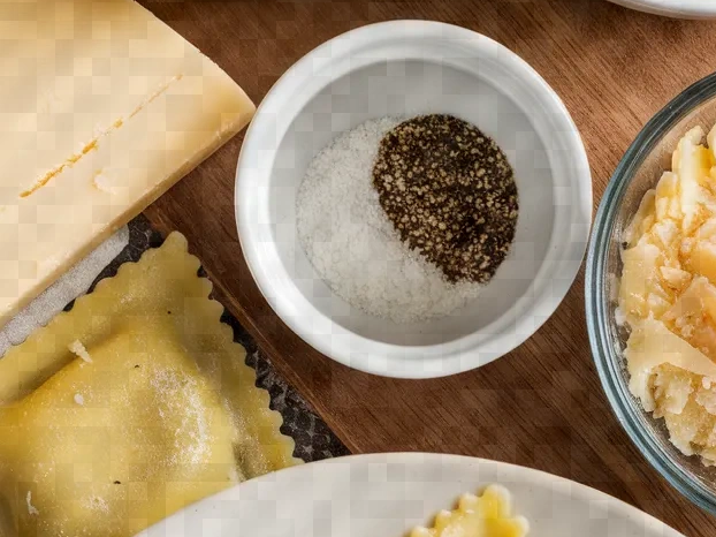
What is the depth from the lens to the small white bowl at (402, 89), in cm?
60.0
